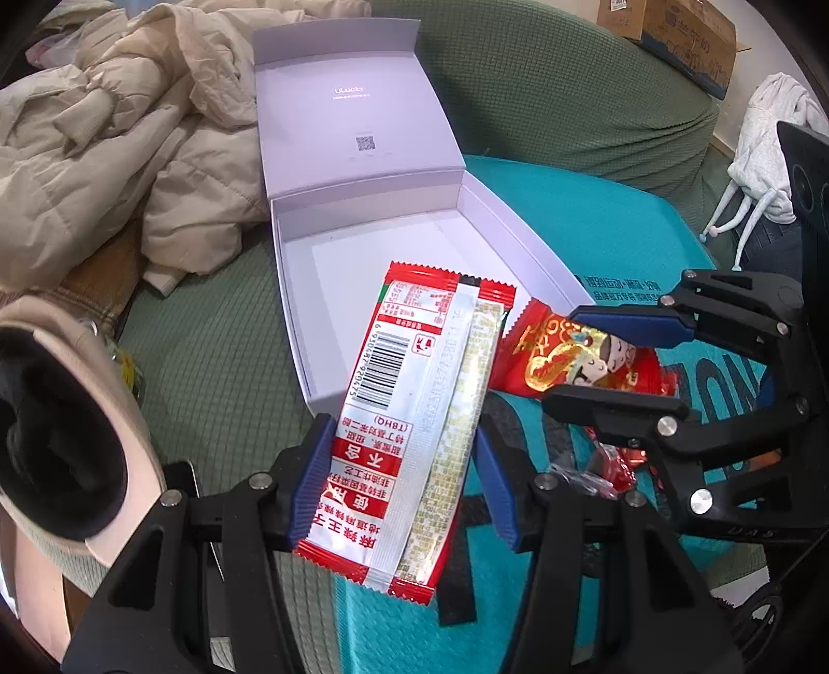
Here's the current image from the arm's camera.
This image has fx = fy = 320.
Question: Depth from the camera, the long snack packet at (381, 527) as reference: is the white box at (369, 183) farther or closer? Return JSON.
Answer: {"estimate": "farther"}

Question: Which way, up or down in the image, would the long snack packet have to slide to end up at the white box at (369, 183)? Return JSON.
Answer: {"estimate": "up"}

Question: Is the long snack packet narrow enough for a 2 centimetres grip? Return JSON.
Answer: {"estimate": false}

